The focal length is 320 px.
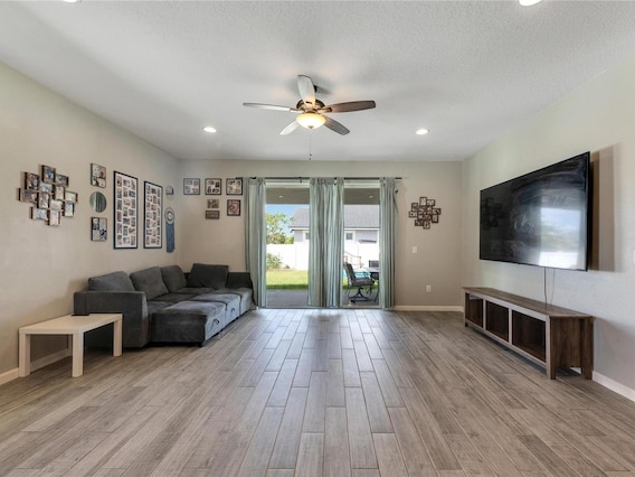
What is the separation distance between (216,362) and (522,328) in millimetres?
3292

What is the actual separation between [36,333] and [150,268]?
6.45 ft

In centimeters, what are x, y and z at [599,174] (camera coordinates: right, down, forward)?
(245, -56, 265)

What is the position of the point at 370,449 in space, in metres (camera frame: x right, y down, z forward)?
(0.32, 1.24, 1.86)

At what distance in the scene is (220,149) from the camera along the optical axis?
17.0 ft

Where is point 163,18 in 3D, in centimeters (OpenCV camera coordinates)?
(-101, -146, 215)

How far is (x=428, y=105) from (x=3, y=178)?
4.00 metres

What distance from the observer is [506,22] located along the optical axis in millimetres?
2075

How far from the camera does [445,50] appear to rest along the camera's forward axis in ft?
7.84

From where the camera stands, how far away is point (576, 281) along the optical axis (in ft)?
9.51

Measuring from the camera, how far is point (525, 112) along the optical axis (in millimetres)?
3493

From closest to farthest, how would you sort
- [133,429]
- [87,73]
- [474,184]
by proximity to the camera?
[133,429] < [87,73] < [474,184]

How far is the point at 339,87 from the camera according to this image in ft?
9.80

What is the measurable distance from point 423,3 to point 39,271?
12.8 feet

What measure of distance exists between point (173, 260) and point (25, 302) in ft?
8.94

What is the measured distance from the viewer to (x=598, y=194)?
105 inches

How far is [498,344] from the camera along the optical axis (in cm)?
378

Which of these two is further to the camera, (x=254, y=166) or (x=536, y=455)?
(x=254, y=166)

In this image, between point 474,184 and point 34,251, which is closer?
point 34,251

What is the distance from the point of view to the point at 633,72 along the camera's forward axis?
2376 mm

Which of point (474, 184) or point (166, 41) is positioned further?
point (474, 184)

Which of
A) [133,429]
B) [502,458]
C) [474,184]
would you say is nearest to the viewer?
[502,458]

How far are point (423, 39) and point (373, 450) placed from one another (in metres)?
2.74
